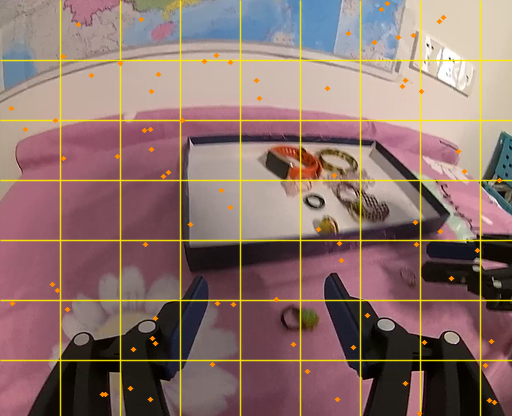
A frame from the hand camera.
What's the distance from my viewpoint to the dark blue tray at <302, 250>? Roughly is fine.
19 cm.
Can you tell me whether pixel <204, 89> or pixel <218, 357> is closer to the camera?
Pixel <218, 357>.
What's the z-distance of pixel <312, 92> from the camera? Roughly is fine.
37 cm.
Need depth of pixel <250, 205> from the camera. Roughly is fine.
24 cm.
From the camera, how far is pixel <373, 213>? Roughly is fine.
25 cm.
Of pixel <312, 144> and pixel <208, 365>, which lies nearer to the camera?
Pixel <208, 365>.
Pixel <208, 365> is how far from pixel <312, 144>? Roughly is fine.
31 cm.
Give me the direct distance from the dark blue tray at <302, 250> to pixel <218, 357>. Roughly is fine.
10 cm.
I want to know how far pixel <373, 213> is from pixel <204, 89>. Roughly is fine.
31 cm.
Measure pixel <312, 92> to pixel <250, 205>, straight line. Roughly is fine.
26 cm.
